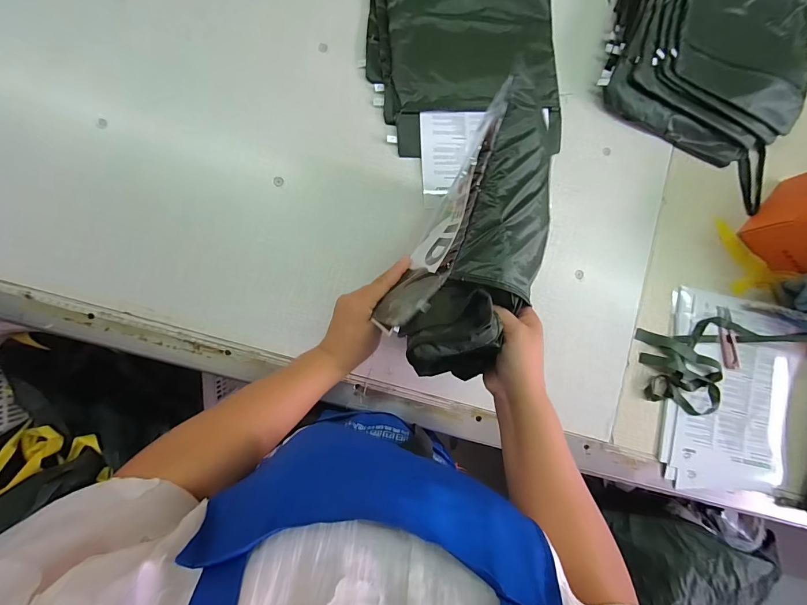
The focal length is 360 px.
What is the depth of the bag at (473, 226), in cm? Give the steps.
Edge pixels: (546, 122), (409, 365)
Actual size ~ 28.1 cm
Apparent size = sqrt((546 - 409)**2 + (365 - 122)**2) = 279 px
Distance = focal length * actual size / apparent size = 360 * 28.1 / 279 = 36.3 cm
